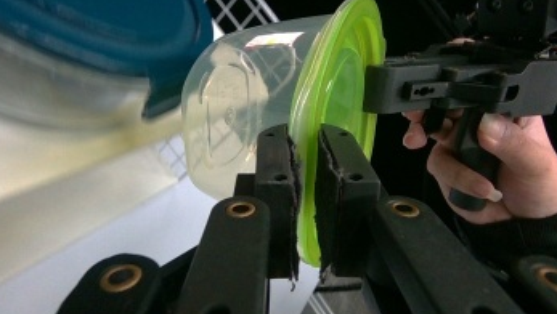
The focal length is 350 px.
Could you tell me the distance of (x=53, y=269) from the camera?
0.320m

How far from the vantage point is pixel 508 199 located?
0.241 metres

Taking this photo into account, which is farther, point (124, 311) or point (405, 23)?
point (405, 23)

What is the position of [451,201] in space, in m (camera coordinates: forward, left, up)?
(0.248, -0.122, -0.031)

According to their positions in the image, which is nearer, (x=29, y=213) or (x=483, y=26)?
(x=483, y=26)

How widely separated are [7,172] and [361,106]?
1.088 feet

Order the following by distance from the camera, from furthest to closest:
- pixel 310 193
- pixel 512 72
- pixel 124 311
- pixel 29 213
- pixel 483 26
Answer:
pixel 29 213 → pixel 483 26 → pixel 512 72 → pixel 310 193 → pixel 124 311

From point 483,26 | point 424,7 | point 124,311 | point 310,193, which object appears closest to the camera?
point 124,311

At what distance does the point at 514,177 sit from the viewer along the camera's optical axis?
22.4 cm

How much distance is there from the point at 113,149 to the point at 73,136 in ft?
0.150

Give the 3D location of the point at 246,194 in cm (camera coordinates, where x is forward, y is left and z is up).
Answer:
(8.6, 0.8, -0.9)

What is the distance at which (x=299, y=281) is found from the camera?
543 mm

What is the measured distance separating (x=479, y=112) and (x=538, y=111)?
29 millimetres

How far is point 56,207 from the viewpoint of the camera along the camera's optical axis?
336 mm

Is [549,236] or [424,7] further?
[424,7]

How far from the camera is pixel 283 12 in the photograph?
1223 mm

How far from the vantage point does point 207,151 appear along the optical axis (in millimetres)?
170

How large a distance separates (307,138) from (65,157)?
0.351 metres

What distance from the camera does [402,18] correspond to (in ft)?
3.493

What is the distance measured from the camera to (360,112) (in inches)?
7.24

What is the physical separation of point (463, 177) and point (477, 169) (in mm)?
11

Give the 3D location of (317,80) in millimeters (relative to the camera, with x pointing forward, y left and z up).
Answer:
(107, -12, 24)
